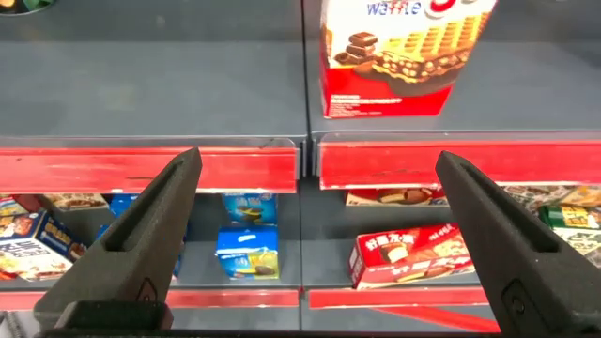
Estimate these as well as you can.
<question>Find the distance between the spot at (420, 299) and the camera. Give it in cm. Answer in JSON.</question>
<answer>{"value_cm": 56.2}</answer>
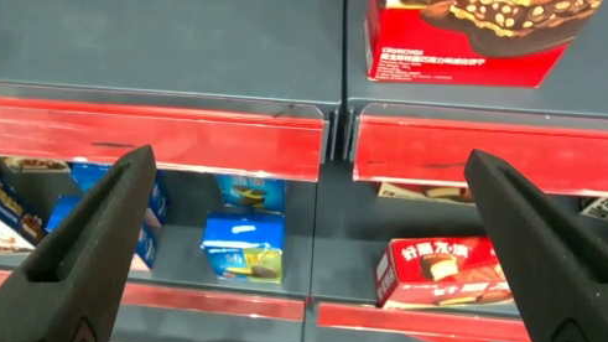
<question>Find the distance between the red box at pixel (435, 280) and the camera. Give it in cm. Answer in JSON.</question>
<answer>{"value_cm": 47.7}</answer>
